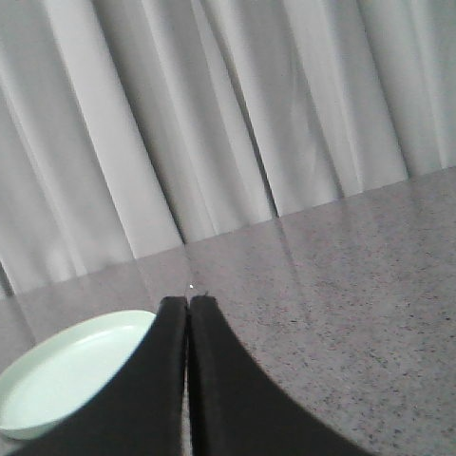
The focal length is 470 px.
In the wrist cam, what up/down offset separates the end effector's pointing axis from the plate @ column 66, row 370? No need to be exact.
Down: 10 in.

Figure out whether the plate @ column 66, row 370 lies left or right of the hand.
Left.

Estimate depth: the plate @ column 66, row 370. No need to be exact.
Roughly 19 in.

